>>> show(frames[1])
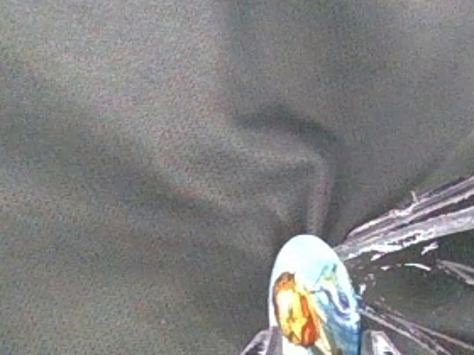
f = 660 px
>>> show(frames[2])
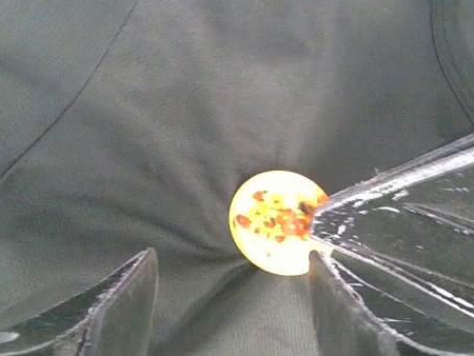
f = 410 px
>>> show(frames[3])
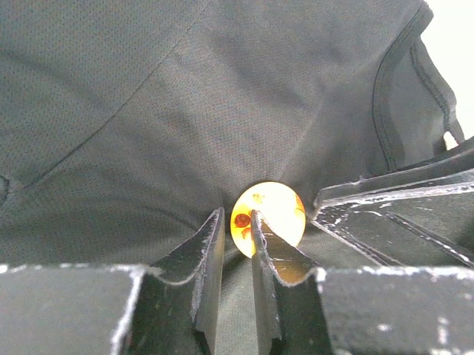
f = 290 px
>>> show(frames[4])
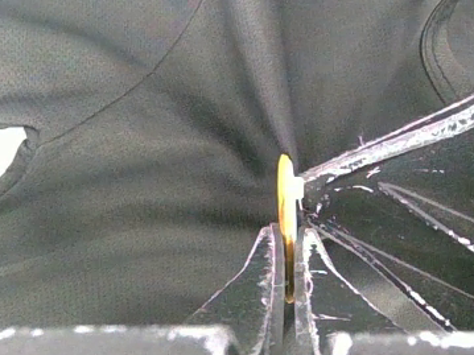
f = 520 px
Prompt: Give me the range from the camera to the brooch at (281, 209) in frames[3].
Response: ~6.4 inches

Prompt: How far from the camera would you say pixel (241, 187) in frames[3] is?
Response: ~6.2 inches

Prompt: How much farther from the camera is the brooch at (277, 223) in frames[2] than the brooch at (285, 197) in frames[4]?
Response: 1.0 inches

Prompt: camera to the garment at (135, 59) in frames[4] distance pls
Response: ~7.4 inches

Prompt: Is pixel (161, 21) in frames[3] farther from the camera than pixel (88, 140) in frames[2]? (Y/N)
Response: N

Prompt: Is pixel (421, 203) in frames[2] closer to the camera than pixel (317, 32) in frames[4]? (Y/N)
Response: Y

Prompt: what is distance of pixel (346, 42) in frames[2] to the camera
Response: ~6.9 inches

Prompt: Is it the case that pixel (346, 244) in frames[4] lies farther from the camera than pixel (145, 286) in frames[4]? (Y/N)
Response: N

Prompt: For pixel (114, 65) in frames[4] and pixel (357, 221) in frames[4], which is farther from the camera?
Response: Pixel (114, 65) in frames[4]

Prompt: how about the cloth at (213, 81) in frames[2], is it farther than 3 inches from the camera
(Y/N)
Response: Y

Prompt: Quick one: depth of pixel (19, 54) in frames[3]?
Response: ~4.4 inches

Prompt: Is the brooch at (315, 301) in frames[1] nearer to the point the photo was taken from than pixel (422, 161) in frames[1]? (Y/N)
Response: Y

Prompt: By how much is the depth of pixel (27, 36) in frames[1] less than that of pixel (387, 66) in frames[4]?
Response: 1.5 inches

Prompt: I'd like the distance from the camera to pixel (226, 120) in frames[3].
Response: ~5.9 inches

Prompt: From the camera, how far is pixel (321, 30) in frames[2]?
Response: ~6.8 inches

